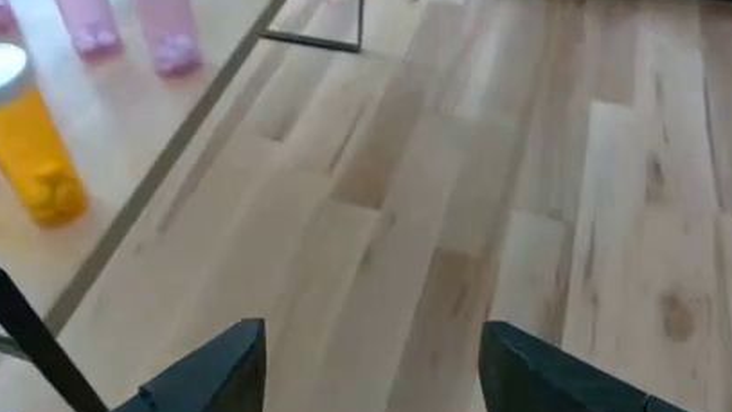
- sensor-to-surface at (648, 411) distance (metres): 0.071
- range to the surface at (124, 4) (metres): 0.315
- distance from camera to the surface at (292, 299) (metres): 0.369
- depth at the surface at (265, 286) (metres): 0.374
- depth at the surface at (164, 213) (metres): 0.413
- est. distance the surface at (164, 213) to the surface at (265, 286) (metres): 0.101
